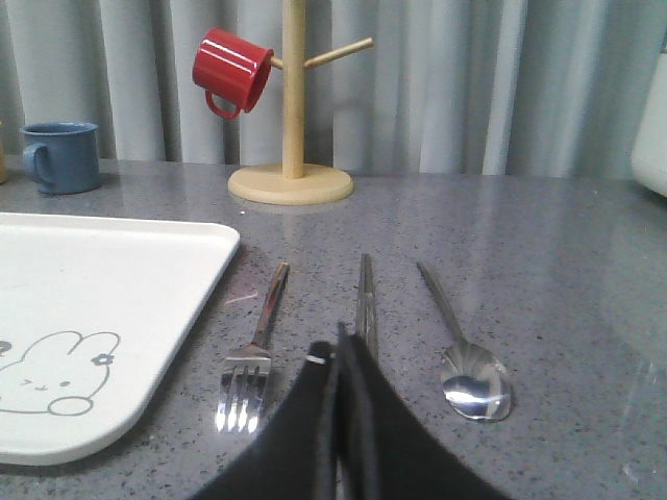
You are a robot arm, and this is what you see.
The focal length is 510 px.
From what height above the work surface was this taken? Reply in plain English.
The lens's height over the work surface is 0.170 meters.

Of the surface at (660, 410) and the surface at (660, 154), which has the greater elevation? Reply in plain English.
Of the surface at (660, 410) and the surface at (660, 154), the surface at (660, 154) is higher.

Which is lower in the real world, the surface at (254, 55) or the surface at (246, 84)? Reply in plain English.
The one that's lower is the surface at (246, 84).

